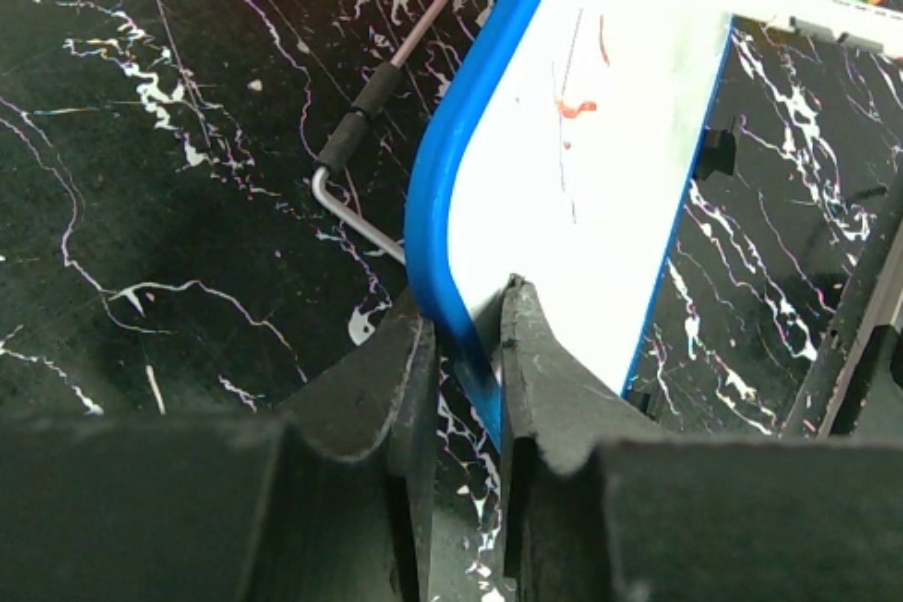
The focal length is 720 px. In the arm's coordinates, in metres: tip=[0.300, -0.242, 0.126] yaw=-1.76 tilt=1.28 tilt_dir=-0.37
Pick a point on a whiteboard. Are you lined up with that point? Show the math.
Whiteboard: pixel (564, 135)
Going straight down, the gripper lands at: (464, 299)
Gap right in the image: about 0.017 m
Gap up in the image: about 0.036 m
Image right, in the arm's axes = (cos(yaw), sin(yaw)) = (cos(-1.76), sin(-1.76)) = (-0.188, -0.982)
Image up, in the arm's axes = (-sin(yaw), cos(yaw)) = (0.982, -0.188)
Move = gap right * image right + gap up * image up = 0.017 * (-0.188, -0.982) + 0.036 * (0.982, -0.188) = (0.032, -0.023) m
New position = tip + move = (0.300, -0.242) + (0.032, -0.023) = (0.332, -0.265) m
Distance to move = sqrt(0.032^2 + (-0.023)^2) = 0.039 m
Lined up (within 0.02 m)? 0.039 >= 0.02, so no
